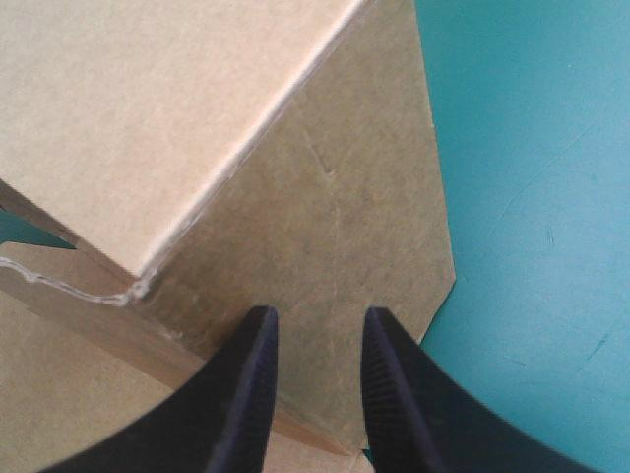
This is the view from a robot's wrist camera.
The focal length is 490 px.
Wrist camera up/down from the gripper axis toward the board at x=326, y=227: up
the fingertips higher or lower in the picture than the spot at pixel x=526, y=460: higher
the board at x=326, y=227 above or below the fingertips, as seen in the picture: above
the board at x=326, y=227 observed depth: 126 mm
